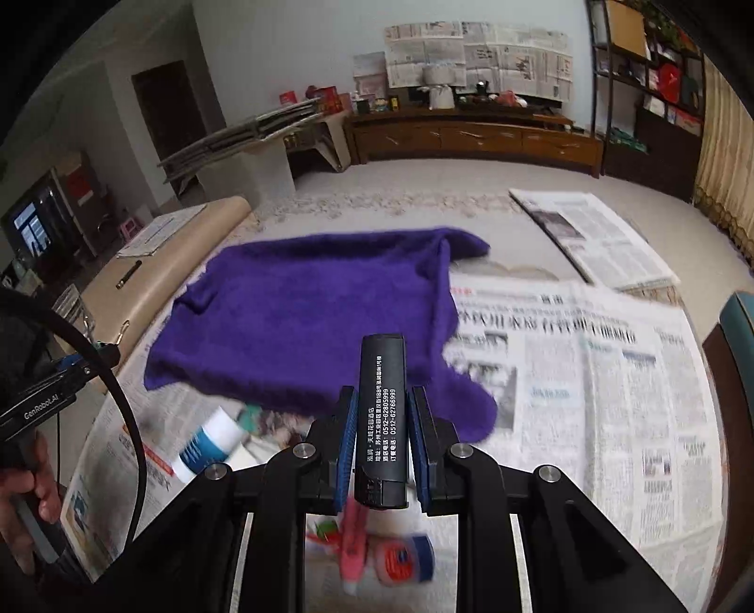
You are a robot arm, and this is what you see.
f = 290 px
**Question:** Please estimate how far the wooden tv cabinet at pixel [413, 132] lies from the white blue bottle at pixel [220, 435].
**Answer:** Approx. 205.0 centimetres.

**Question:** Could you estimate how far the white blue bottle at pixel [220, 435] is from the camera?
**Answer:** Approx. 19.3 centimetres.

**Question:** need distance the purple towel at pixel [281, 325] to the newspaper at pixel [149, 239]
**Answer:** Approx. 55.4 centimetres.

